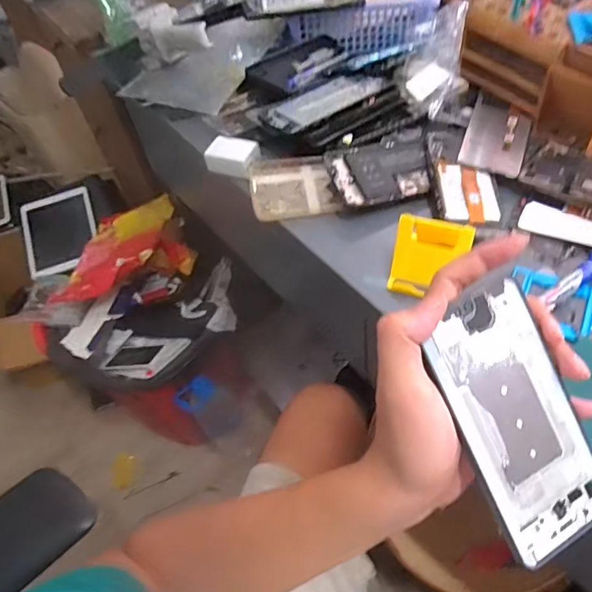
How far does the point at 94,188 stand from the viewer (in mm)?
1372

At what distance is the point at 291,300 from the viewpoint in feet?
3.515

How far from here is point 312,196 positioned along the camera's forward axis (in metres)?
0.572

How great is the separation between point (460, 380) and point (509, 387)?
0.032 m

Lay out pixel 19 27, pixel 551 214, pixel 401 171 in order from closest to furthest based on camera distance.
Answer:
1. pixel 551 214
2. pixel 401 171
3. pixel 19 27

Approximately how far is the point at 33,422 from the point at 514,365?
4.251ft

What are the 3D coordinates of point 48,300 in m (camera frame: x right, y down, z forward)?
(-0.443, 0.022, 0.985)

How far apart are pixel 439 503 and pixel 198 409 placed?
0.789 metres

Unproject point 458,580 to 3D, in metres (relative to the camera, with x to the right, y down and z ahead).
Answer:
(0.243, 0.427, 0.634)

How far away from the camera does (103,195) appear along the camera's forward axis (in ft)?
4.541

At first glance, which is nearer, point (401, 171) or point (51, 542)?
point (51, 542)

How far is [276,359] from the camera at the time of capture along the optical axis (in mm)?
1097

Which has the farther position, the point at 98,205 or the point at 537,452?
the point at 98,205

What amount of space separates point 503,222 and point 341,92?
0.847 feet

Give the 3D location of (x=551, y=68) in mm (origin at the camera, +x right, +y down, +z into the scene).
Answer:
(285, -245, 552)

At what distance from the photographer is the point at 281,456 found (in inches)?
24.74

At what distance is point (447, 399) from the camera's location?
0.831 feet

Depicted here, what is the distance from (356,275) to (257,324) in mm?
544

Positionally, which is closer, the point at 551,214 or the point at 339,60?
the point at 551,214

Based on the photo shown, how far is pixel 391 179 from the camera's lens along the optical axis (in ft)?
1.803

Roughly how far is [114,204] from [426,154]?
103.7 cm

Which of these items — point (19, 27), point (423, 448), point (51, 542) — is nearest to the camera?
point (423, 448)

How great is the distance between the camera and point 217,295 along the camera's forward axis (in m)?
0.990
